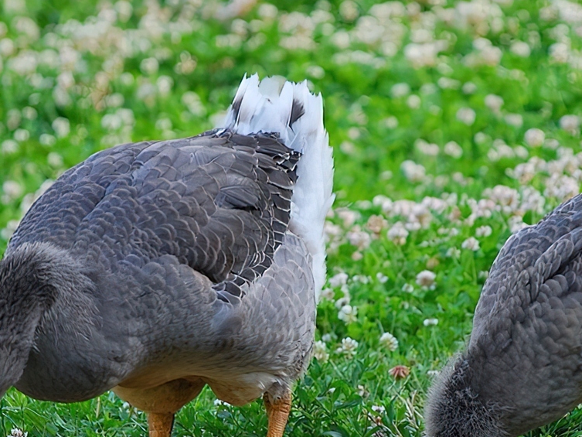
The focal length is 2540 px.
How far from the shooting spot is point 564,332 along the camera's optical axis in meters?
9.51

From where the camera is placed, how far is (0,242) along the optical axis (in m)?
15.9

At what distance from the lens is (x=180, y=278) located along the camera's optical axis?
10.2 metres

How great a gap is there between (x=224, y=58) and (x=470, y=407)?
10525 mm

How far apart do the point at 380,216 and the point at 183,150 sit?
12.0 feet

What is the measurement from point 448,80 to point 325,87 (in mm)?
1027

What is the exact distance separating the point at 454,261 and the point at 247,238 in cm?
315

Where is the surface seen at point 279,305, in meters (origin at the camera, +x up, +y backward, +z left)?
(-0.38, -11.03, 0.05)

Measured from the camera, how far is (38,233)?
34.3 feet

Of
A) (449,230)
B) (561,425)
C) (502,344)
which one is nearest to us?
(502,344)

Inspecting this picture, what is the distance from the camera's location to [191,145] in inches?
466

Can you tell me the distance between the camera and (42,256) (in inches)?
379

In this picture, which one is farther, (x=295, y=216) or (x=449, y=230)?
(x=449, y=230)

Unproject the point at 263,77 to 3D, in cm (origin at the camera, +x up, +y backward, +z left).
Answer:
(106, -1927, 20)

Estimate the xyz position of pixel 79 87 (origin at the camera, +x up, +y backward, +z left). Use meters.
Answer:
(1.00, -19.61, 1.62)

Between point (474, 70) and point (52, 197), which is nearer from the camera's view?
point (52, 197)

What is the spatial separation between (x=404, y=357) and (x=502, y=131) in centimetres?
454

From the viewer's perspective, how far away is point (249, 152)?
39.4 ft

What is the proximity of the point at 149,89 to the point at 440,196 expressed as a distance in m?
4.05

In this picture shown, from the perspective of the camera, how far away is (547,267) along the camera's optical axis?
9830 millimetres

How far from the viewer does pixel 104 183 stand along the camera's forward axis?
1106cm

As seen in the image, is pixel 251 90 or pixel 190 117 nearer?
pixel 251 90

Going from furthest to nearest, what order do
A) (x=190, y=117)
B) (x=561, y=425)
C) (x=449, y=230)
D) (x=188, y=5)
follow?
(x=188, y=5) > (x=190, y=117) > (x=449, y=230) > (x=561, y=425)
